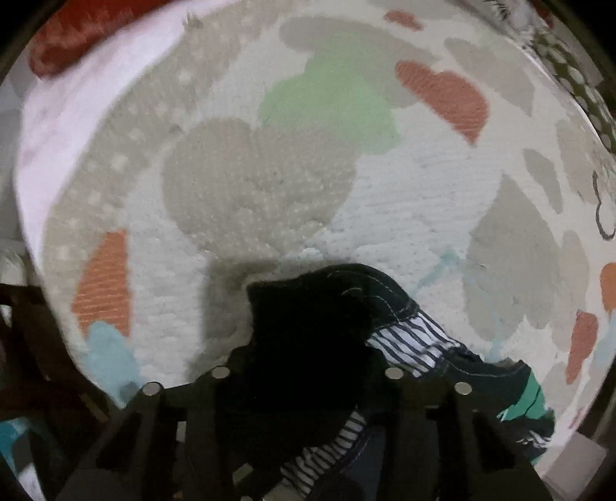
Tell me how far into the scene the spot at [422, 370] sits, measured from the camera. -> 4.5 inches.
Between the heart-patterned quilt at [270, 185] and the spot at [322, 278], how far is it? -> 2.4 inches.
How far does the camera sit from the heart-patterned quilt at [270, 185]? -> 5.1 inches.
